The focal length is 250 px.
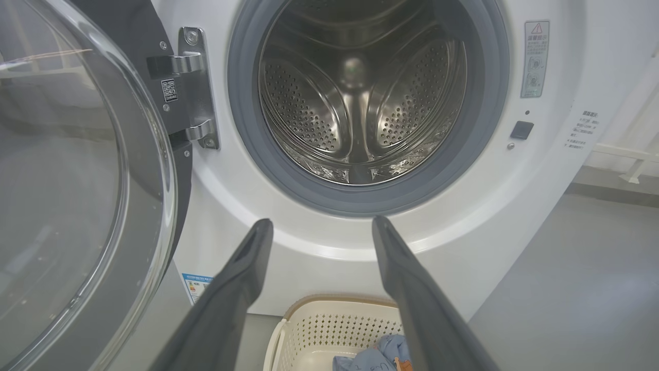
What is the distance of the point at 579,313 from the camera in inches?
24.30

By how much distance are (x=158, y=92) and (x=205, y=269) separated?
32.3cm

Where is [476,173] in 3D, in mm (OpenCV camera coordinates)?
(210, -6, 354)

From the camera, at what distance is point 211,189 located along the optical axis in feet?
1.176

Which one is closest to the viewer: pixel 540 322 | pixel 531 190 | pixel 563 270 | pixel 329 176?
pixel 531 190

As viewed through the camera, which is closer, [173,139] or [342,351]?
[173,139]

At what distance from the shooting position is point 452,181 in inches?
14.24

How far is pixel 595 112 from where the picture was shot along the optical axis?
282mm

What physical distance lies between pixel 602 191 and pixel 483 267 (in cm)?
129.3

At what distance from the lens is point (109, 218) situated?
216 mm

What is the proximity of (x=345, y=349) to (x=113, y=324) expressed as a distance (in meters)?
0.453

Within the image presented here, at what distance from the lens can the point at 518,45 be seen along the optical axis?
0.268 m

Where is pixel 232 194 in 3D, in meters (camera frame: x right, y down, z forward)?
(-0.142, 0.024, 0.378)

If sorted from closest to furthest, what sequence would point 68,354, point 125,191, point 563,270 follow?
point 68,354 → point 125,191 → point 563,270

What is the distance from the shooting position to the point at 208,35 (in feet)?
0.887

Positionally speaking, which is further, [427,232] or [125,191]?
[427,232]

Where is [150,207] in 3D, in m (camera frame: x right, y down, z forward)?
(-0.134, 0.022, 0.190)

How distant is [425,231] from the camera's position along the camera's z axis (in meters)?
0.405

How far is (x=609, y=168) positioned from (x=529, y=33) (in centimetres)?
163.5

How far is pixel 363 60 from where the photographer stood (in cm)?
55.9

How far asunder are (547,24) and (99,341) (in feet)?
1.566

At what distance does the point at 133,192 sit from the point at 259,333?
41.8 centimetres
